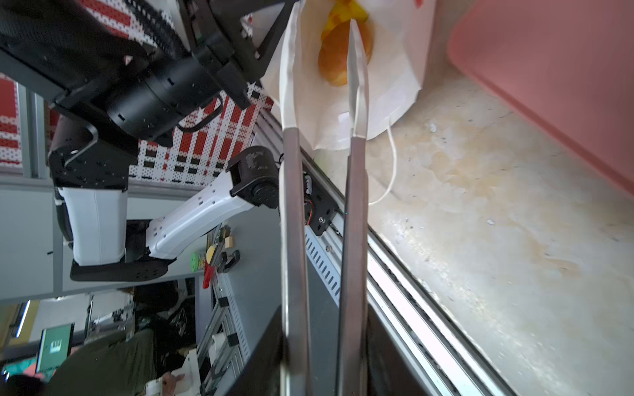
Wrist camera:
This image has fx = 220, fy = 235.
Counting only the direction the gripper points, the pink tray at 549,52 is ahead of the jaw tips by 18.1 cm.
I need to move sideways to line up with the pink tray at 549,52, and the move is 22.1 cm right.
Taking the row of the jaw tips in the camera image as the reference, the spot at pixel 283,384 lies below it.
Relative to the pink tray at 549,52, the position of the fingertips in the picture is lower.
